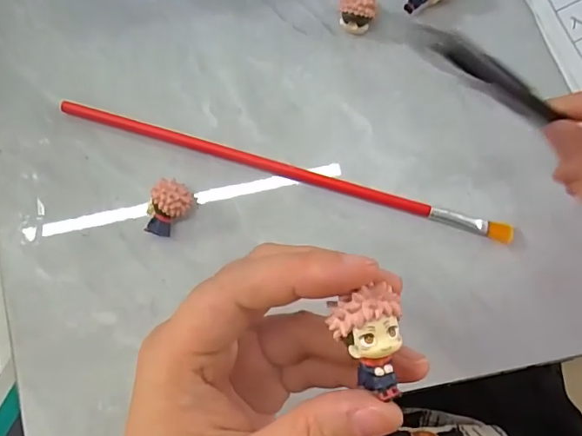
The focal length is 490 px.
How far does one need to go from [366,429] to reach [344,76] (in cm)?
19.3

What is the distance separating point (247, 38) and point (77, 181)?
0.122 meters

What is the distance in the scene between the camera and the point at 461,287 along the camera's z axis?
257 millimetres

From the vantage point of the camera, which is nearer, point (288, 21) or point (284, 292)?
point (284, 292)

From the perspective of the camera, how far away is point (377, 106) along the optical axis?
0.879 ft

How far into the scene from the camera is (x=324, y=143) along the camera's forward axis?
0.269 m

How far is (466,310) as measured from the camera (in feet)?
0.842

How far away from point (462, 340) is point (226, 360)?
0.509 feet

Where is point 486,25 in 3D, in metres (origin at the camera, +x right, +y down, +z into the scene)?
(0.109, -0.107, 0.273)

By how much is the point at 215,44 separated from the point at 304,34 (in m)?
0.050

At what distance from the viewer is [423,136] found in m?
0.266

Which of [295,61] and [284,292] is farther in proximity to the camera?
[295,61]

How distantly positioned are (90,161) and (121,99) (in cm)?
3.9

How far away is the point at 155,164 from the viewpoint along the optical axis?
0.880 feet

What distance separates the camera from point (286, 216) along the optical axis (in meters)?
0.261

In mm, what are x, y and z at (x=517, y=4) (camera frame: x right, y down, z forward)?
(126, -119, 274)

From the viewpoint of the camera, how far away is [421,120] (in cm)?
26.6

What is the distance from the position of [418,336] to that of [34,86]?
250 millimetres

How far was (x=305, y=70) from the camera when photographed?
0.888 ft

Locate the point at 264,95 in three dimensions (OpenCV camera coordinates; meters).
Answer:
(-0.015, -0.068, 0.271)
